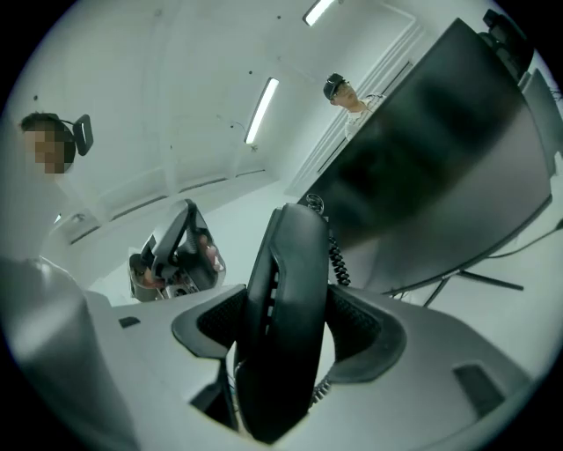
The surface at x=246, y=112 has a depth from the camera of 218 centimetres.
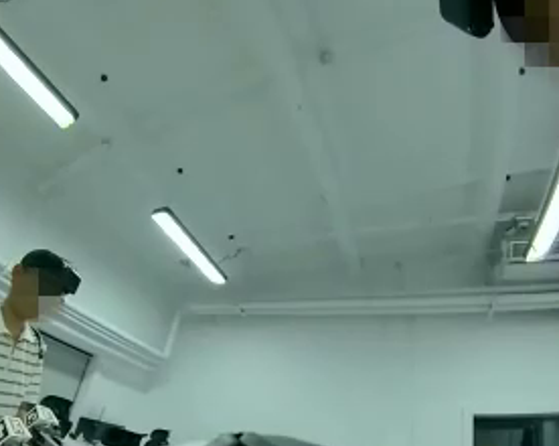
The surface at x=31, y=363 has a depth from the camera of 81 centimetres.
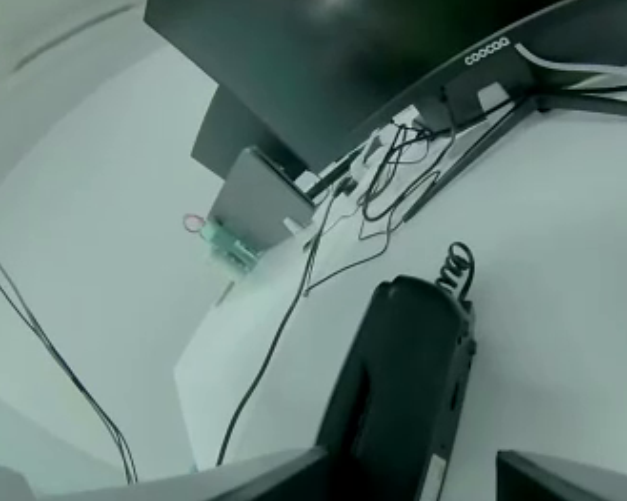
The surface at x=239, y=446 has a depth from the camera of 33 centimetres.
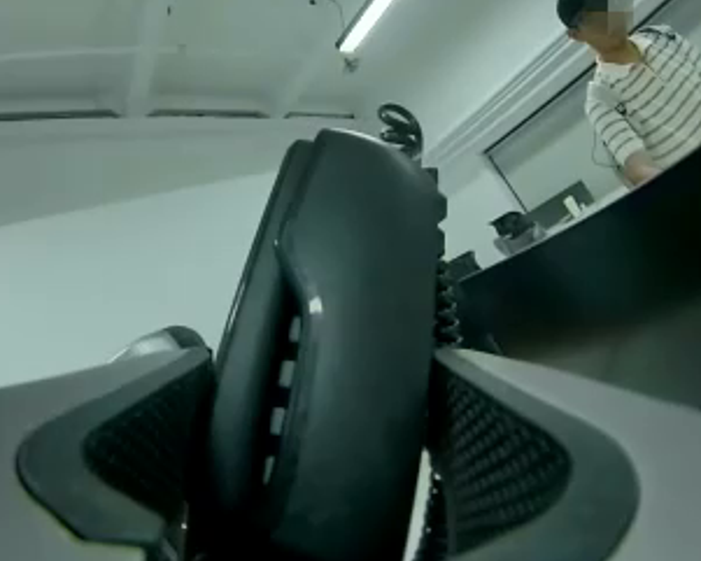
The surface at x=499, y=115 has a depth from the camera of 304 centimetres.
